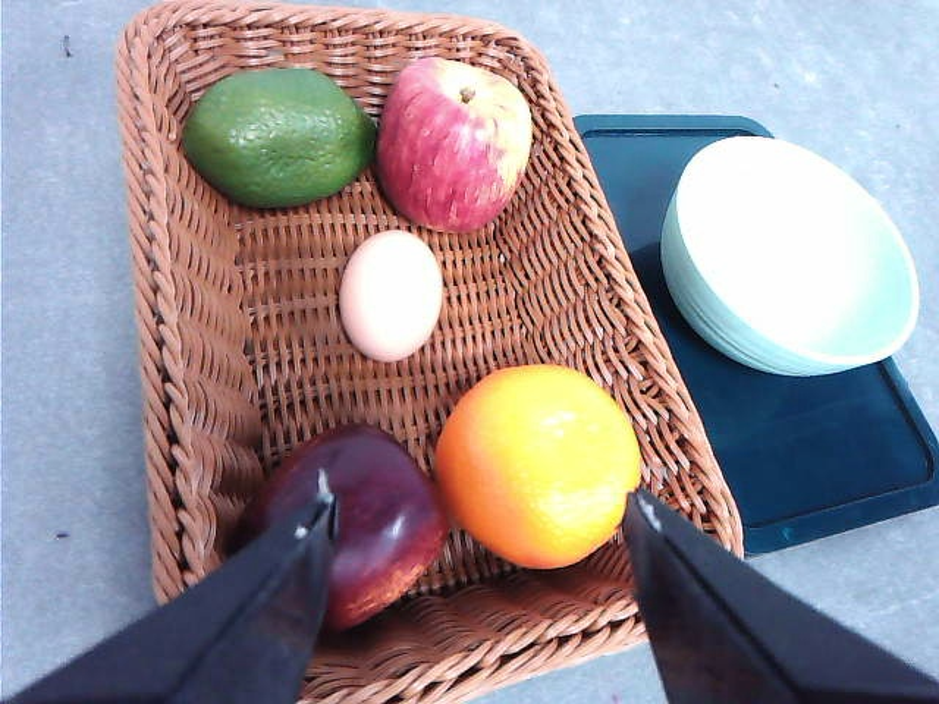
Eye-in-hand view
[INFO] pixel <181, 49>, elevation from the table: 55 mm
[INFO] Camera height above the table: 283 mm
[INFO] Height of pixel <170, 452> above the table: 66 mm
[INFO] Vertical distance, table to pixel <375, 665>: 57 mm
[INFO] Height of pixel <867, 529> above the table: 0 mm
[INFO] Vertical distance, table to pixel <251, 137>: 62 mm
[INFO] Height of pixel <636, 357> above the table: 57 mm
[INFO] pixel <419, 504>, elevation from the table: 69 mm
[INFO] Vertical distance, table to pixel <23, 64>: 0 mm
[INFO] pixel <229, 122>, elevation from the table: 64 mm
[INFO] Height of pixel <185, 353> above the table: 63 mm
